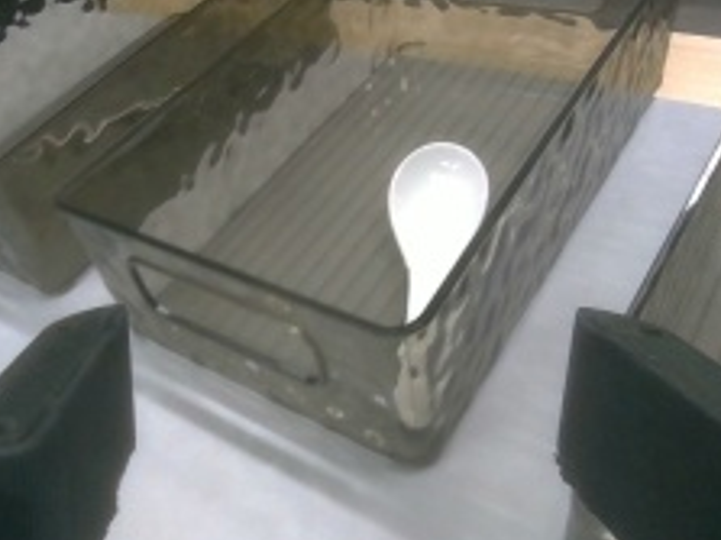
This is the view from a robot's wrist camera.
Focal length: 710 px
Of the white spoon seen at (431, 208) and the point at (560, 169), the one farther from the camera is the white spoon seen at (431, 208).
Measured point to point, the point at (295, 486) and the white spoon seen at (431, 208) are 0.132 m apart.
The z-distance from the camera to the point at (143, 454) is 0.258 m.
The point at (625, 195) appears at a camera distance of 0.323 m.
